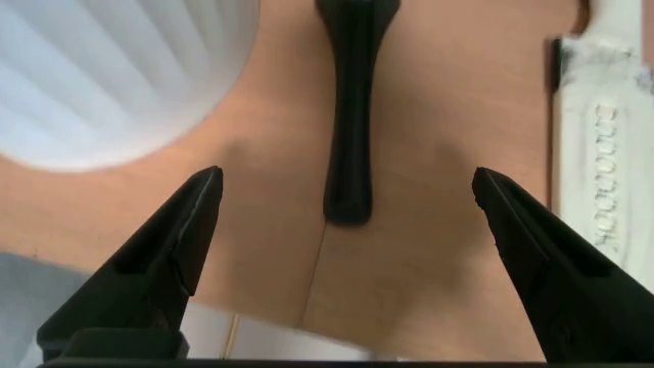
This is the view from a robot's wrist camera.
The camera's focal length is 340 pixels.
The distance separating the black handle located at (347, 123) and the holder located at (123, 72) is roughly 4.0 in.
The distance between the lens and the black handle located at (347, 123) is 6.9 in.
The scene depth at the white-handled utensil located at (598, 153) is 7.0 in.
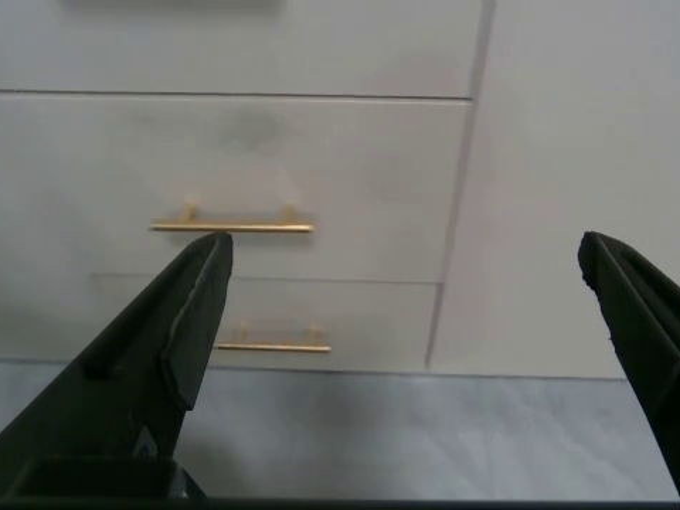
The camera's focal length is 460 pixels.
The distance separating point (380, 29) and the drawers located at (207, 156) is roughly 7.6 in.
The distance between the lens and point (68, 230) is 20.8 in.
The scene depth at point (434, 248) is 20.0 in.
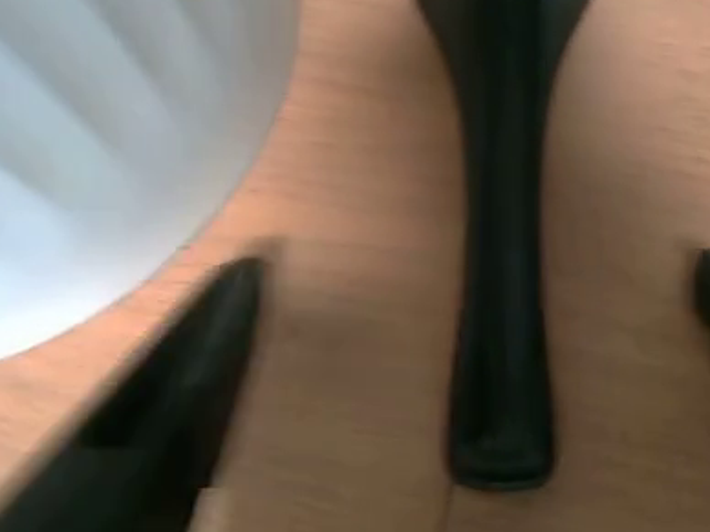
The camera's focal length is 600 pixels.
The distance separating the black handle located at (505, 214) and point (394, 148) is roughly 1.8 in.
The distance between the lens and point (474, 298) is 5.4 in.
The scene depth at the black handle located at (505, 214) is 5.4 in.
